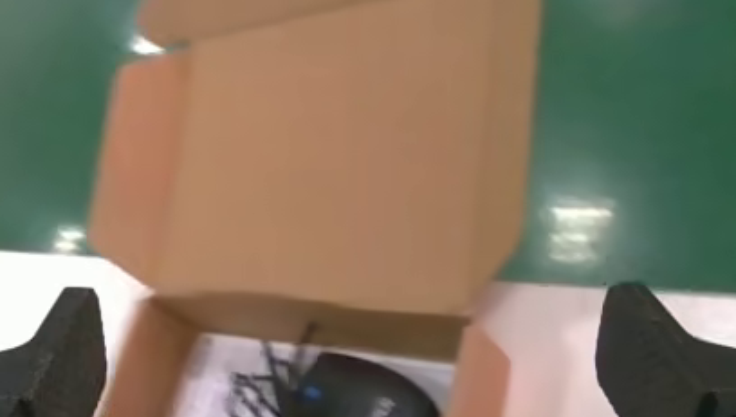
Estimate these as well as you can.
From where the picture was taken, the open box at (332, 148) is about 43.8 cm away.
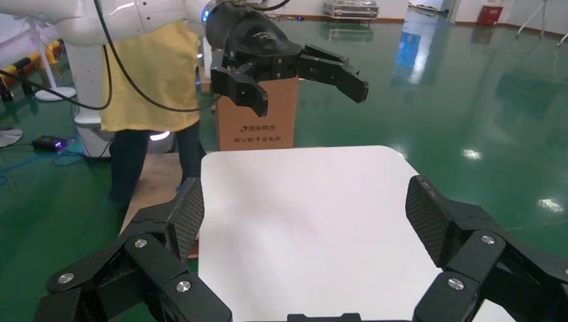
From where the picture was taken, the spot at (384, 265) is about 58.2 cm away.
